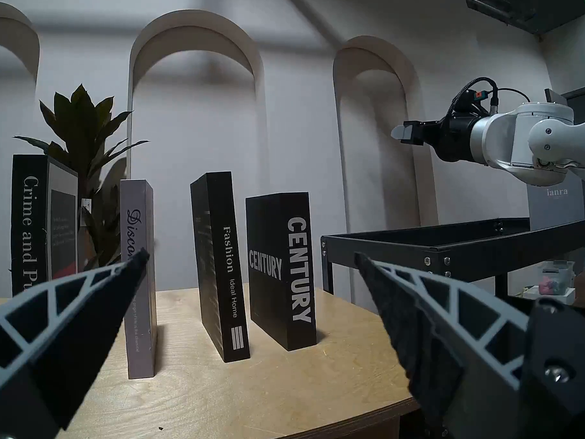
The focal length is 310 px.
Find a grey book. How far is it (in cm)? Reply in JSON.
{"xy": [134, 190], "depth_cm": 37.2}
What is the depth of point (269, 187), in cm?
186.3
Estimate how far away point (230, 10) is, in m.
1.92
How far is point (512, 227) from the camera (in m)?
0.88
